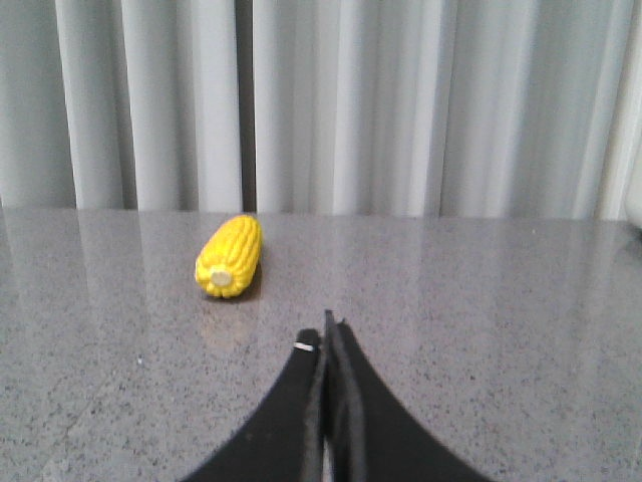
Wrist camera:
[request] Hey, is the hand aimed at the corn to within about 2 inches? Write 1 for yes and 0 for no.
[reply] 0
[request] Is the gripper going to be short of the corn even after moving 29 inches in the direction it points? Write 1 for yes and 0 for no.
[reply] 0
